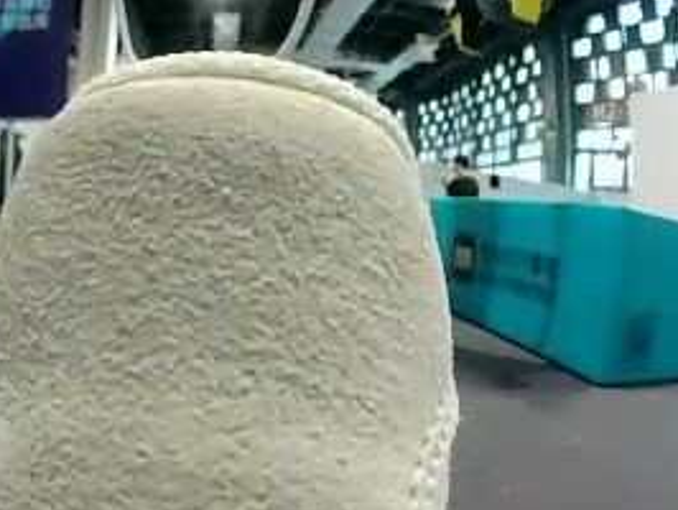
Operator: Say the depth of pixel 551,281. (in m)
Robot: 0.47
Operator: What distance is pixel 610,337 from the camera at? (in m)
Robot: 0.39
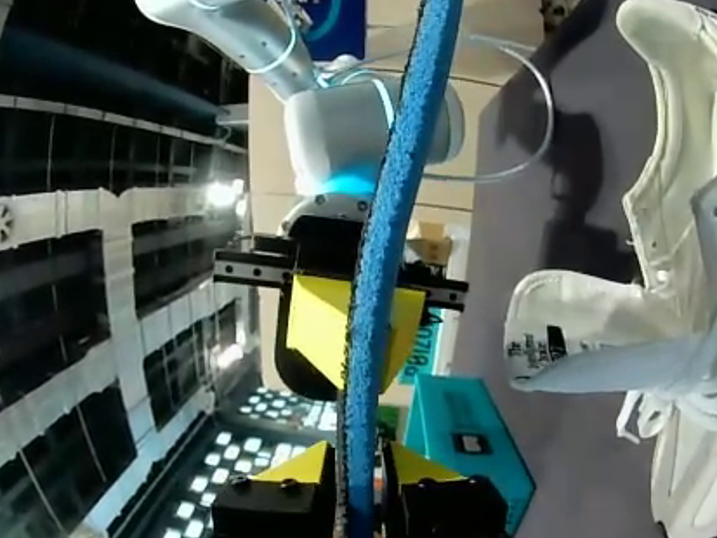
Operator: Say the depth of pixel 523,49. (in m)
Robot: 1.74
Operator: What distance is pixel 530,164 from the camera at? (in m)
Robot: 0.55
